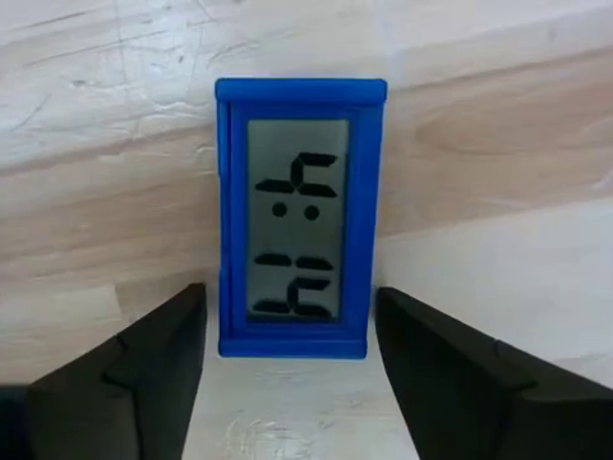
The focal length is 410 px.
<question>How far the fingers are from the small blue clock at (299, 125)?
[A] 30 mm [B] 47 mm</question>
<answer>[B]</answer>
